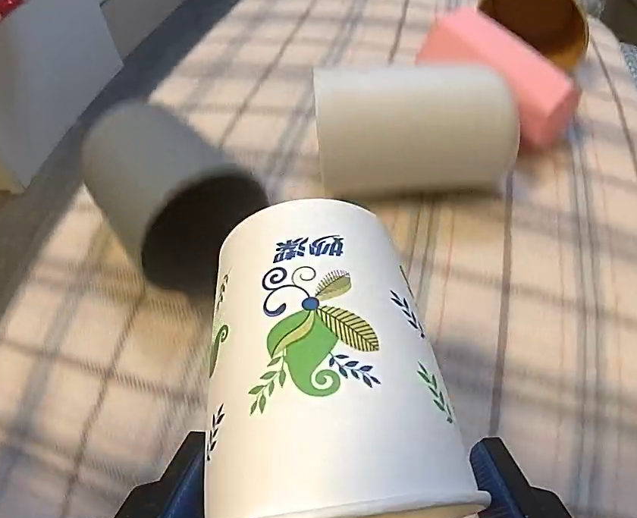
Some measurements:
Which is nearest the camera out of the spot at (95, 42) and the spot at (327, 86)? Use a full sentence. Of the spot at (95, 42) and the spot at (327, 86), the lower depth value goes to the spot at (327, 86).
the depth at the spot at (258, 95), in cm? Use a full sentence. The image puts the spot at (258, 95) at a depth of 34.1 cm.
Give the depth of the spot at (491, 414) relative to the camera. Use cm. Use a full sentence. The distance from the camera to the spot at (491, 414) is 18.7 cm.
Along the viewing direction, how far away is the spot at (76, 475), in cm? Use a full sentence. The spot at (76, 475) sits 18.8 cm from the camera.
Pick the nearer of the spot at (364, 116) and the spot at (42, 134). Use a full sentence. When the spot at (364, 116) and the spot at (42, 134) are compared by distance to the camera, the closer is the spot at (364, 116).
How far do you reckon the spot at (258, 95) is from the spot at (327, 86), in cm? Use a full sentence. The vector from the spot at (258, 95) to the spot at (327, 86) has a length of 13.7 cm.
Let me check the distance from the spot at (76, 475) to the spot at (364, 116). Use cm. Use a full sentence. As the crow flies, the spot at (76, 475) to the spot at (364, 116) is 22.3 cm.
